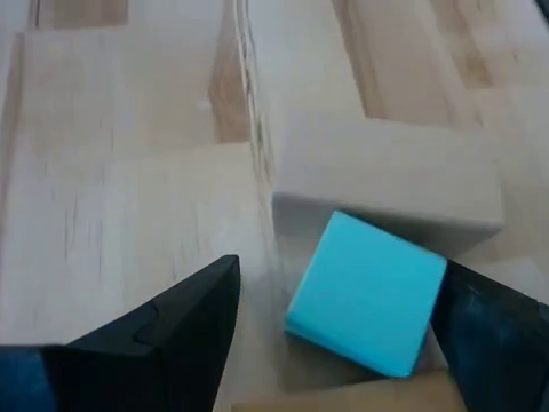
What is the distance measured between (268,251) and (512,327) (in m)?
0.069

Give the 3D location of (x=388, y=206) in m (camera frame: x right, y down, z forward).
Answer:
(0.028, 0.000, 0.091)

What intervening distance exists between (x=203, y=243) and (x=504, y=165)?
108mm

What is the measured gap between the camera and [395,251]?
0.085 m

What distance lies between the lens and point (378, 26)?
0.153 m

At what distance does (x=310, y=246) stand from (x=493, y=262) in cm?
5.9

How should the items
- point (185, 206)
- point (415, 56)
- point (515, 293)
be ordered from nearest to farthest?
point (515, 293)
point (185, 206)
point (415, 56)

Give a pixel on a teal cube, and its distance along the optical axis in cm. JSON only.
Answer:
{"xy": [366, 291], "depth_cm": 8.2}

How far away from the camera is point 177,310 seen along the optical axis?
2.82 inches

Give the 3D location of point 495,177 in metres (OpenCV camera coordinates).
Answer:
(0.059, -0.007, 0.094)

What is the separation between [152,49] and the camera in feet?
0.487

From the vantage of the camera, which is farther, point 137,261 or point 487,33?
point 487,33

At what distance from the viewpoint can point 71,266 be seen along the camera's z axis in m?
0.115

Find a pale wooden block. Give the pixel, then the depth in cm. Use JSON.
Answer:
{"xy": [392, 182], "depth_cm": 9.3}

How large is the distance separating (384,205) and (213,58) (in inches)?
3.72

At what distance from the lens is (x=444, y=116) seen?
13.5 cm

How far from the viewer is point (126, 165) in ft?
0.422

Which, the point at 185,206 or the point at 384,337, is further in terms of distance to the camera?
the point at 185,206

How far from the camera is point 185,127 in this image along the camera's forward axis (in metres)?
0.134
